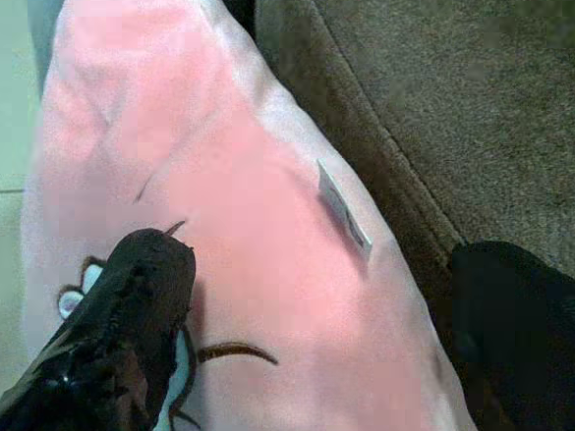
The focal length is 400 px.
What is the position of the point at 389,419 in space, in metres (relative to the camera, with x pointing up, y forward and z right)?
(-0.047, 0.091, 0.023)

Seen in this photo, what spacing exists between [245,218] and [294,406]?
54 mm

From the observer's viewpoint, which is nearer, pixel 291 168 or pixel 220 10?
pixel 291 168

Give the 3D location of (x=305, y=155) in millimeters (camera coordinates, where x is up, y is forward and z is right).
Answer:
(19, 127, 6)

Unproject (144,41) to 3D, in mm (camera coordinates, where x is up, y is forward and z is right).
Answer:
(71, 166, -58)

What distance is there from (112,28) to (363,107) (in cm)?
11.6

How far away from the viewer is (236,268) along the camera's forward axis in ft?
0.383

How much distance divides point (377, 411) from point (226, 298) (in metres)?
0.049

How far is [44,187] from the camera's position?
0.172 metres

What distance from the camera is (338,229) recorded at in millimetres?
112

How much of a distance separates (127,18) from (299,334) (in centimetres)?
15.0

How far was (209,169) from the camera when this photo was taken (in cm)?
13.5

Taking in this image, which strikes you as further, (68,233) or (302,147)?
(68,233)

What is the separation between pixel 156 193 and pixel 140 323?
80 millimetres

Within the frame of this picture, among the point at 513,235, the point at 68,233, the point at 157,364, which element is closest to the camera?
the point at 157,364

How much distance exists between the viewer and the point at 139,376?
0.065 m

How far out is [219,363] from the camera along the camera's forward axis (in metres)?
0.111

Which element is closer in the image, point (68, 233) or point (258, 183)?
point (258, 183)

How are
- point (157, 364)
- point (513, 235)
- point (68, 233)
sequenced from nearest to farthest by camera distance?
point (157, 364) < point (513, 235) < point (68, 233)

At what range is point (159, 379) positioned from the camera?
0.075 m

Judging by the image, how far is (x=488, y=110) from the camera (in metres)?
0.110

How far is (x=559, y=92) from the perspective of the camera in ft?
0.329

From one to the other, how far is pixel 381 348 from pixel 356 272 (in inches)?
0.78
